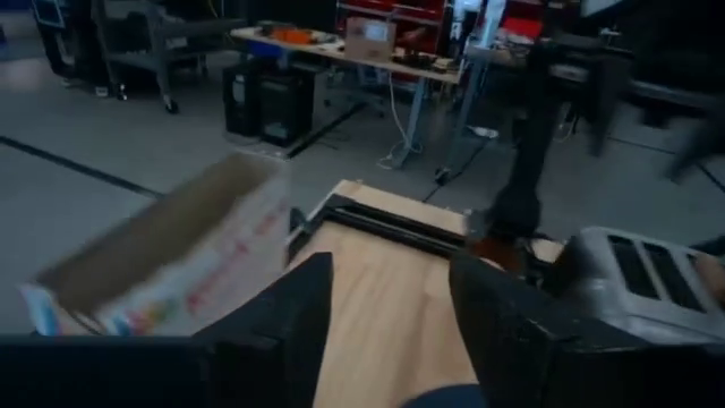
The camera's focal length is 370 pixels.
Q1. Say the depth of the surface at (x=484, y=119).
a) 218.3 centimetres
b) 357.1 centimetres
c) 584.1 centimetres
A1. b

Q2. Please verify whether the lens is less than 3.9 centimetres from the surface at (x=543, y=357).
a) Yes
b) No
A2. b

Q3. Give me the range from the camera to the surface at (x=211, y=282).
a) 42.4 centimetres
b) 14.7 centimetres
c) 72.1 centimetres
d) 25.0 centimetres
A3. d

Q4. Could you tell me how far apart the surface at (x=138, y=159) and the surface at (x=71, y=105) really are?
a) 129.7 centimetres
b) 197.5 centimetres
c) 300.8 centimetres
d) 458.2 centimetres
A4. a

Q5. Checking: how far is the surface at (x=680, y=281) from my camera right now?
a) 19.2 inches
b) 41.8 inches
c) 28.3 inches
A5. a

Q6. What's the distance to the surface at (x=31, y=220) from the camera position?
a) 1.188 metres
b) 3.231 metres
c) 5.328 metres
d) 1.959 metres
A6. d

